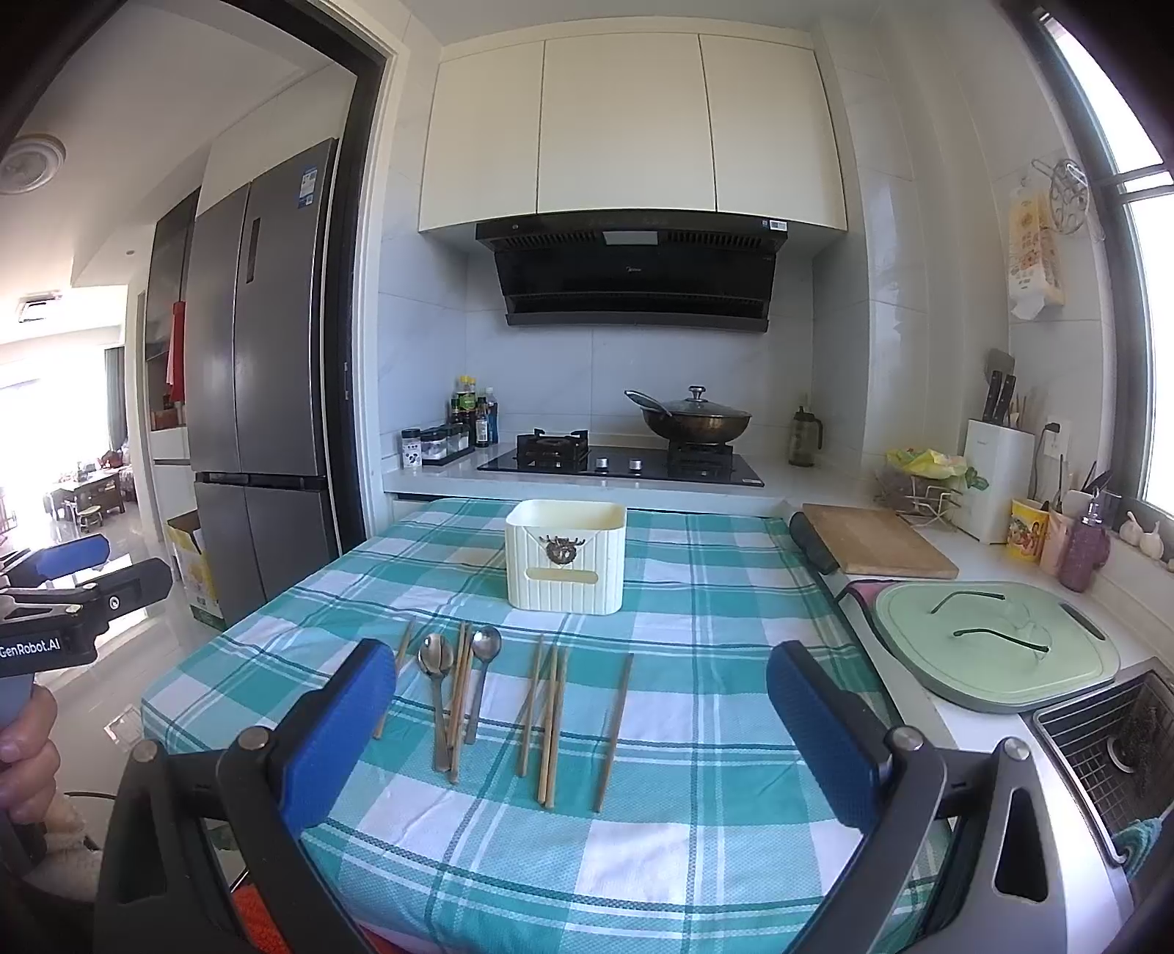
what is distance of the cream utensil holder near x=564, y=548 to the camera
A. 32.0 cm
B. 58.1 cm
B
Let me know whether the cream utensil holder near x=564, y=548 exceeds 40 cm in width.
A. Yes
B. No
B
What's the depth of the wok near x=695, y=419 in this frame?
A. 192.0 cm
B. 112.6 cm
B
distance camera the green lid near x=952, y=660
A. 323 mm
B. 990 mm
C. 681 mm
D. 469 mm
A
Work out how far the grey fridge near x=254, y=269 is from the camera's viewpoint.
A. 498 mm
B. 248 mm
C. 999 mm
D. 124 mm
C
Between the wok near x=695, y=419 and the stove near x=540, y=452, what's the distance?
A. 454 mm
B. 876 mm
A
